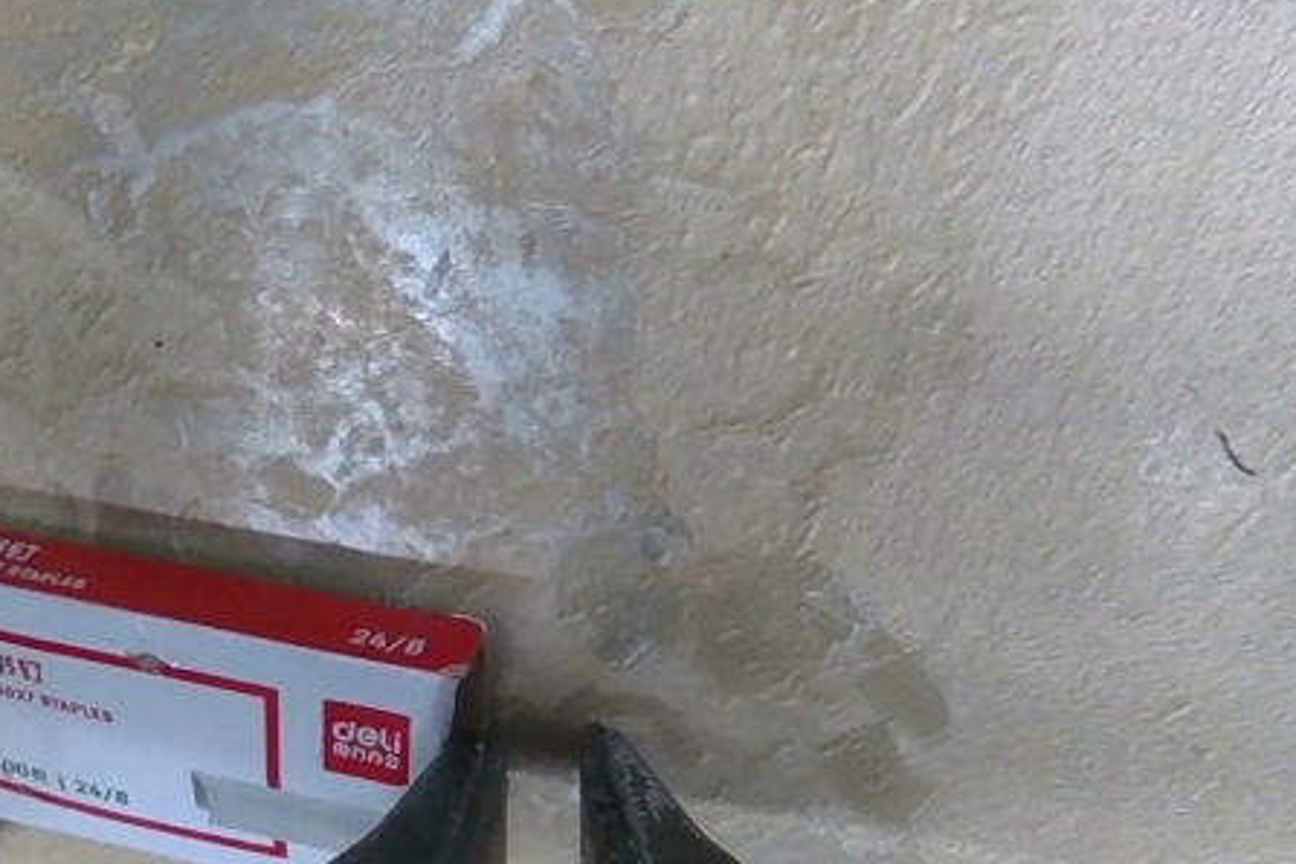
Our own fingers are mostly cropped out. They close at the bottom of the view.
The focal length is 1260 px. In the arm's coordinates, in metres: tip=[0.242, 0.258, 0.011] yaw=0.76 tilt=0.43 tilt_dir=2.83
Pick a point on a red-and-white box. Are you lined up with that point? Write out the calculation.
Red-and-white box: pixel (192, 714)
Where the gripper would land: (542, 790)
Gap right in the image ≈ -0.038 m
Gap up in the image ≈ 0.014 m
Image right, in the arm's axes = (cos(yaw), sin(yaw)) = (cos(0.76), sin(0.76)) = (0.725, 0.689)
Image up, in the arm's axes = (-sin(yaw), cos(yaw)) = (-0.689, 0.725)
Move = gap right × image right + gap up × image up = -0.038 × (0.725, 0.689) + 0.014 × (-0.689, 0.725) = (-0.037, -0.016) m
New position = tip + move = (0.242, 0.258) + (-0.037, -0.016) = (0.205, 0.242) m
Distance to move = √((-0.037)² + (-0.016)²) = 0.040 m
Lined up (within 0.02 m)? 0.040 ≥ 0.02, so no
